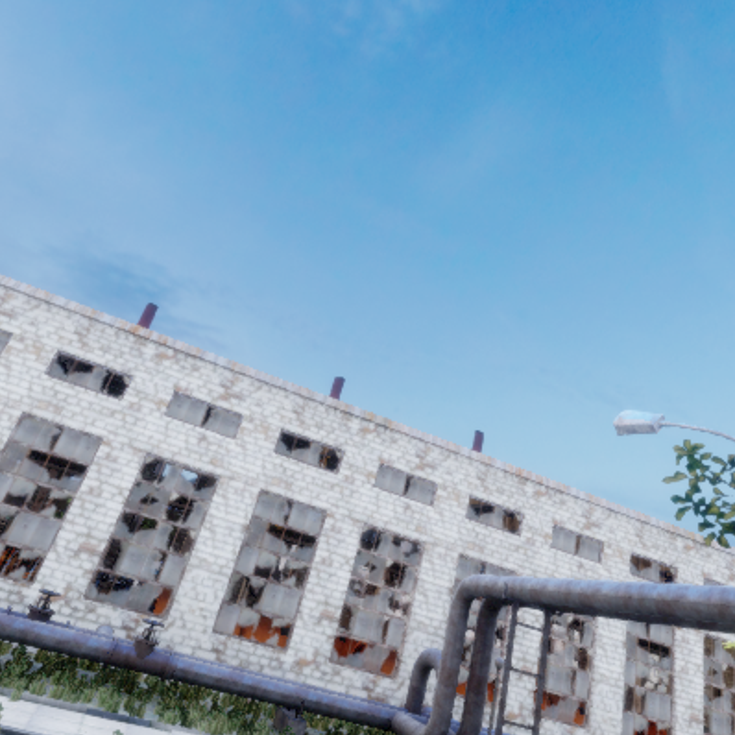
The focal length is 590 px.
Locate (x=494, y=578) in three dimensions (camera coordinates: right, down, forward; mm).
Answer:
(3466, 5693, 16519)

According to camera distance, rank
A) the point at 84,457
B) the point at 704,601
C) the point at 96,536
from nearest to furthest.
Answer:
the point at 704,601 < the point at 96,536 < the point at 84,457

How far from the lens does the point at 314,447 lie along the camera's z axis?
34.7 metres

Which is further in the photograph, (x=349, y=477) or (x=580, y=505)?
(x=580, y=505)

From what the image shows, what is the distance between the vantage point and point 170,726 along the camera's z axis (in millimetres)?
15341

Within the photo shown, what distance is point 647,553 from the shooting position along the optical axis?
29398 millimetres

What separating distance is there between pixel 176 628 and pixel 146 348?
10.3m

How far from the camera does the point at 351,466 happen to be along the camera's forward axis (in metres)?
25.5

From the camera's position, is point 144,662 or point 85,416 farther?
point 85,416

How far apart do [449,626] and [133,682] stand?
9291 mm

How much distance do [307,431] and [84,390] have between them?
343 inches

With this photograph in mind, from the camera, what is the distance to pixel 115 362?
23458 millimetres

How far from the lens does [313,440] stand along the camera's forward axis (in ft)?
83.3

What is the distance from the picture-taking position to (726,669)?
45791 mm

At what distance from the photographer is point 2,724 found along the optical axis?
12.5m

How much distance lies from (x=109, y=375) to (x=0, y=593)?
1365 cm

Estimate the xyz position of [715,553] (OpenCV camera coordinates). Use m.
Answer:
(18.01, 9.51, 30.83)

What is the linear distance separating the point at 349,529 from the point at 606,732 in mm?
14049

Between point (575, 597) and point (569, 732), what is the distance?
16.3 metres

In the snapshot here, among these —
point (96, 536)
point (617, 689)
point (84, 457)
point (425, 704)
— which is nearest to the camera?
point (96, 536)

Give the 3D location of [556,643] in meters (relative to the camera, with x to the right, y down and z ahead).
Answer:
(21.03, 30.27, 67.56)

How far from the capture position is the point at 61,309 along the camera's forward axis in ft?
76.5
